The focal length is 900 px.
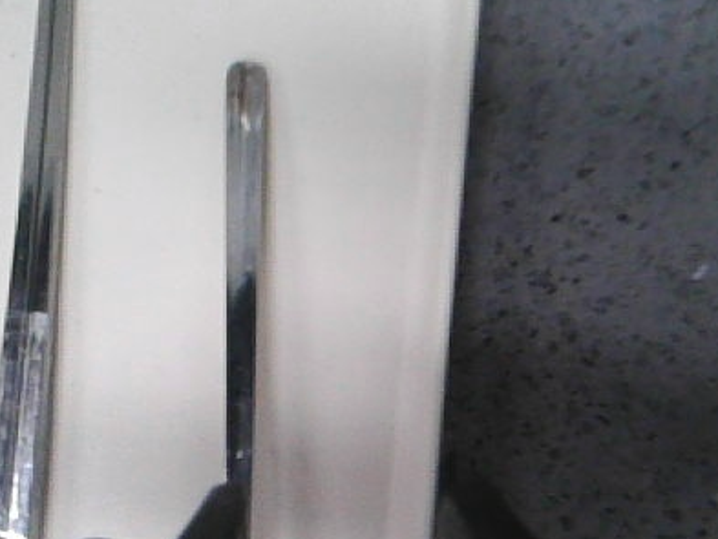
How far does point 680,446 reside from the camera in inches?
8.20

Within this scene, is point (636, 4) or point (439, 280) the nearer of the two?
point (439, 280)

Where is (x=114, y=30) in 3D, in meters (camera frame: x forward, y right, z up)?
(0.211, -0.057, 0.056)

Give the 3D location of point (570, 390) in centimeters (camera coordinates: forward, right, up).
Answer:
(20.9, 4.9, -2.8)

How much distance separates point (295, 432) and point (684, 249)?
100mm

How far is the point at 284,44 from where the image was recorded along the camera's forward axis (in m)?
0.212

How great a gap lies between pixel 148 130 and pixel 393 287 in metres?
0.068

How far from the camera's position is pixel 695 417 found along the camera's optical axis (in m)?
0.209

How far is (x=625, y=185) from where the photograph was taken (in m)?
0.215

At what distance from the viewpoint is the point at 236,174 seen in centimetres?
20.8

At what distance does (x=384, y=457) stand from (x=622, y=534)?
5.7 cm

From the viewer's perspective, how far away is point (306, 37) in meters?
0.213

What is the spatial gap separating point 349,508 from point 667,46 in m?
0.132

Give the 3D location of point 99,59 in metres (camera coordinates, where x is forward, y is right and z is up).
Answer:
(0.210, -0.060, 0.049)

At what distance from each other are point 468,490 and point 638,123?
131mm

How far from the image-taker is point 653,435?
8.19 inches

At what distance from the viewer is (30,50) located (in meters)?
0.209

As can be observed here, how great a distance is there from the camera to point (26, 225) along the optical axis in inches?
7.98
